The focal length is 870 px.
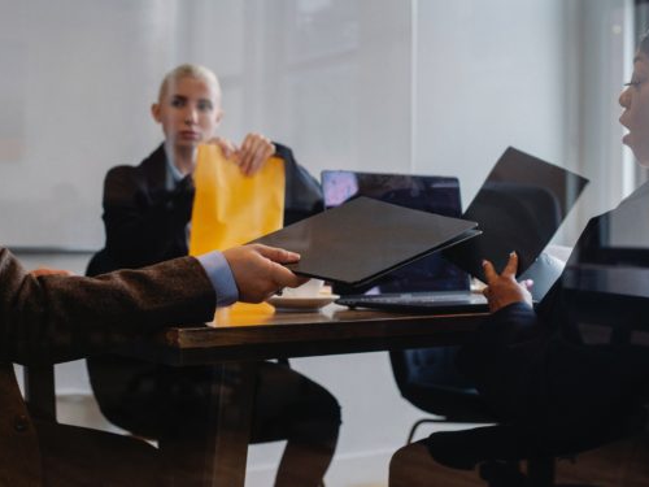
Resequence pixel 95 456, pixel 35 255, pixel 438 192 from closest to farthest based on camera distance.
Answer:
pixel 95 456 < pixel 438 192 < pixel 35 255

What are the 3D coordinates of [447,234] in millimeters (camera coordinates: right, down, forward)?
(163, -12, 1160)

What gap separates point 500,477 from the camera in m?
1.40

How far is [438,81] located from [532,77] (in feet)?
0.79

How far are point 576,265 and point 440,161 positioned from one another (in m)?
0.64

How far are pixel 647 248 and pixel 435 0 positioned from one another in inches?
34.2

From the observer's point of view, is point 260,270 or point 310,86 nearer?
point 260,270

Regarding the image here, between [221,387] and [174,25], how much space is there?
1.07 metres

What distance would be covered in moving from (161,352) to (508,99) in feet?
3.28

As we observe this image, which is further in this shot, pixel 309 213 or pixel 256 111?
pixel 256 111

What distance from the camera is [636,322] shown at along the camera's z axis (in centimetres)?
113

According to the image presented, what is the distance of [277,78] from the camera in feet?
7.02

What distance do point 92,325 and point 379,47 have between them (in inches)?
48.2

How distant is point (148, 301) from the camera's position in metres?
1.05

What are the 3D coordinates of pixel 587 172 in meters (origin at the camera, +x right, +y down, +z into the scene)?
(0.45, -0.12, 1.50)

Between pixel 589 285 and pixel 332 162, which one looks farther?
pixel 332 162

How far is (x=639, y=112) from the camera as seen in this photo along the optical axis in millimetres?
1315

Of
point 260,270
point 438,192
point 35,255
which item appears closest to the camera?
point 260,270

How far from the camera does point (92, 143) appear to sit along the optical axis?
78.9 inches

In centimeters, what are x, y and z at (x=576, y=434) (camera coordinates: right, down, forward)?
(36, 27, 124)

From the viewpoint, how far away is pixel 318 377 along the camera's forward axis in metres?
1.76

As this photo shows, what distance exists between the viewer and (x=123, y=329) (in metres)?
1.05

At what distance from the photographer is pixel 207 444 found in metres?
1.34
